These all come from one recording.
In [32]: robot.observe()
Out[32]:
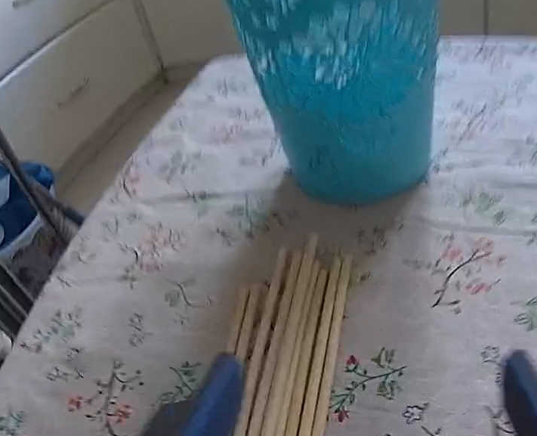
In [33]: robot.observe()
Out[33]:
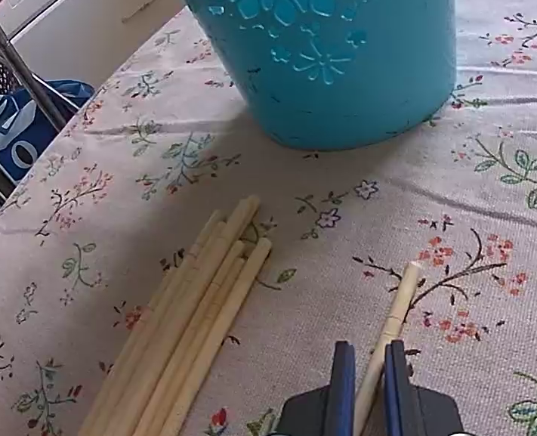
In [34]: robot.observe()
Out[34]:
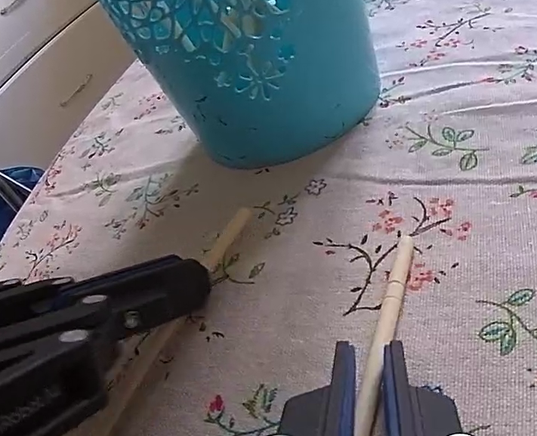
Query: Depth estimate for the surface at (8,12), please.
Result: 1.030m.
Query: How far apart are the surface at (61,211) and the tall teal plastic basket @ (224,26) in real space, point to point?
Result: 0.180m.
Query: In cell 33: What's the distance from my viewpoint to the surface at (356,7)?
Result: 0.140m.
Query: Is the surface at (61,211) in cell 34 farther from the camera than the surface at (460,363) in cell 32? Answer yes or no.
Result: Yes.
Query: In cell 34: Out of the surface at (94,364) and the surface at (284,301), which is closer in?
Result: The surface at (94,364).
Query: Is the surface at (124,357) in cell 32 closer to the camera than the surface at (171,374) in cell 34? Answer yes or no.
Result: No.
